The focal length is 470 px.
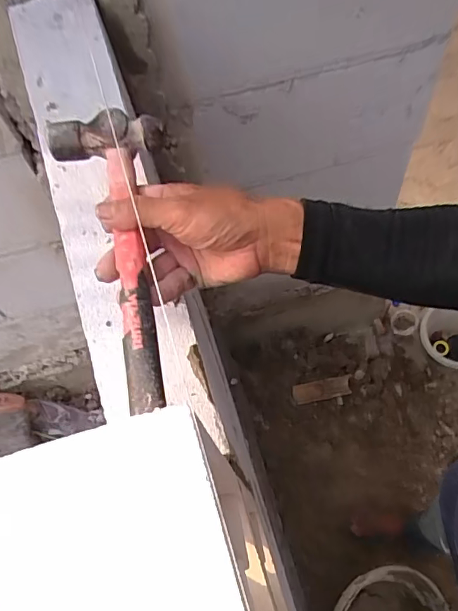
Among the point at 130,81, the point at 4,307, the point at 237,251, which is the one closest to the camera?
the point at 237,251

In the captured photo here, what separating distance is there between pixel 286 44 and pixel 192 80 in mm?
150

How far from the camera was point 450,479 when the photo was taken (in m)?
0.577

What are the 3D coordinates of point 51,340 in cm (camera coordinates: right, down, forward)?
(-41.5, 11.4, 122.4)

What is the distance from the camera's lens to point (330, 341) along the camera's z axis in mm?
1517

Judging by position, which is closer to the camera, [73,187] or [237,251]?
[237,251]

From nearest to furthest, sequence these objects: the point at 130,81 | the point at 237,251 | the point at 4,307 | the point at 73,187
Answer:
the point at 237,251 < the point at 73,187 < the point at 130,81 < the point at 4,307

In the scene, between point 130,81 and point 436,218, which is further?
point 130,81

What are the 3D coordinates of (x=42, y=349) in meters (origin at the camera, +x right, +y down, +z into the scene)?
(-0.445, 0.139, 1.242)

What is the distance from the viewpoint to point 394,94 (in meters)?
0.922

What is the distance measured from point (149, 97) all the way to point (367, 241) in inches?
19.63

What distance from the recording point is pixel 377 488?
1.285m

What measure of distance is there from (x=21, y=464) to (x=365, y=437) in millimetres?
1342

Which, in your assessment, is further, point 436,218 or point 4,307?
point 4,307

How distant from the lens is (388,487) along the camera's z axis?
4.232 feet

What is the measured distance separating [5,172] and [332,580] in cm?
109.1

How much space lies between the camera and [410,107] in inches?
37.76

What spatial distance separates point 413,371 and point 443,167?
2.793ft

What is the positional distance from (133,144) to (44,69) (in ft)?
0.716

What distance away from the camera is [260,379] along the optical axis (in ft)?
4.491

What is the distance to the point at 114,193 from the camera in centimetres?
44.5

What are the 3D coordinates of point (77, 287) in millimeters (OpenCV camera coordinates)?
(-140, -4, 500)

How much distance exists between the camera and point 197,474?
0.716 ft
